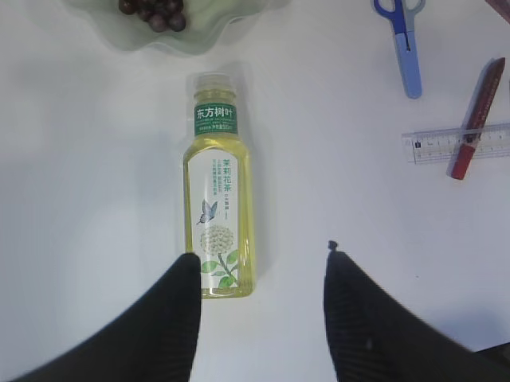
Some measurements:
Considering only the image's vertical axis, to reach the bottle, which way does the green label need to move?
down
Should the gripper move to the right or to the left in order to pull away from the green label?
right
Would going 6 in forward take the gripper's fingertips beyond the bottle? Reply YES or NO.
NO
in the photo, which way should the gripper shift sideways to get in line with the bottle?
left
